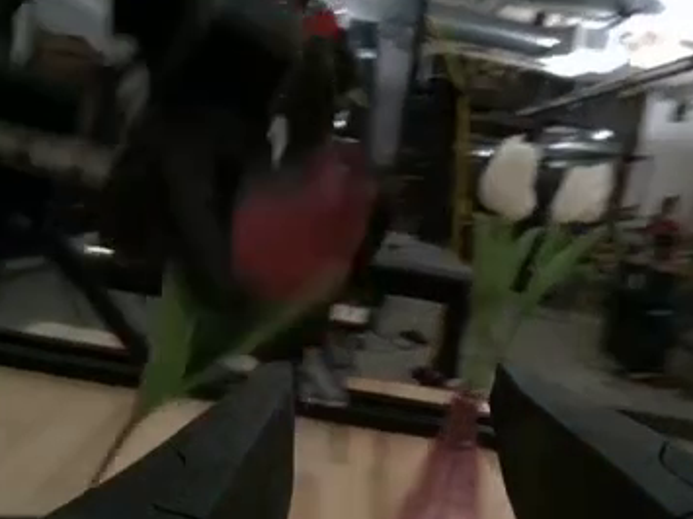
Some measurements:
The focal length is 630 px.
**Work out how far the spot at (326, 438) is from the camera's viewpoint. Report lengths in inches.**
Somewhere near 27.3 inches.

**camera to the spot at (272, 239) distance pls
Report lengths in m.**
The spot at (272, 239) sits about 0.270 metres away.

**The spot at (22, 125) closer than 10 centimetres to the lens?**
No.

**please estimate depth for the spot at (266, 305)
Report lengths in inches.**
Roughly 10.1 inches from the viewpoint.

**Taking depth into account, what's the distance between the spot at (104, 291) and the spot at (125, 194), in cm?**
Just about 52.1 centimetres.

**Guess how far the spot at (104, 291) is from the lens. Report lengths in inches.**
Roughly 28.7 inches from the viewpoint.

